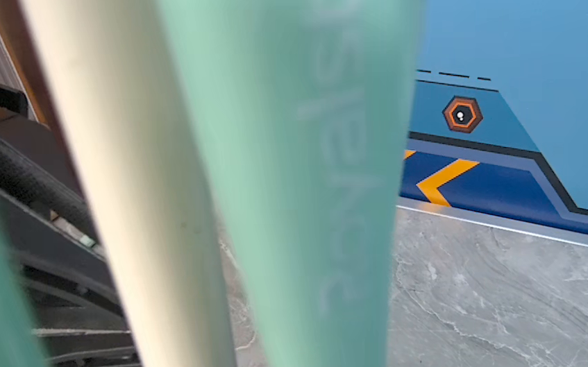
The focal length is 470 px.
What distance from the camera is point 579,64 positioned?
0.475 meters

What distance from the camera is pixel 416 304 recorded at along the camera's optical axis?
471 mm

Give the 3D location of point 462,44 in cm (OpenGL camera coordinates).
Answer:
(19.0, 14.2, -51.9)

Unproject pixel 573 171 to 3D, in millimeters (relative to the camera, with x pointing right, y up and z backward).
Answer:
(338, 13, -530)

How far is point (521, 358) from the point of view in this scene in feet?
1.329

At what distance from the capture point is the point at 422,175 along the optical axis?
623 mm

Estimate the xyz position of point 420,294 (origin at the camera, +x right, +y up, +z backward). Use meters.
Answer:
(0.137, -0.112, -0.480)

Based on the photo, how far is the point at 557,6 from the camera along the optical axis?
46.1 centimetres

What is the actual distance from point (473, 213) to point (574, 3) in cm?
24.7

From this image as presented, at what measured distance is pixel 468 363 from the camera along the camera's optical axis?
40.8 cm

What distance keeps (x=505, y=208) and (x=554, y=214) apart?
0.060 metres

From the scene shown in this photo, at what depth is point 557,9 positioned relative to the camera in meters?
0.462

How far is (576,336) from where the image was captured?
419mm

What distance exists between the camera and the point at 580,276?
479 millimetres
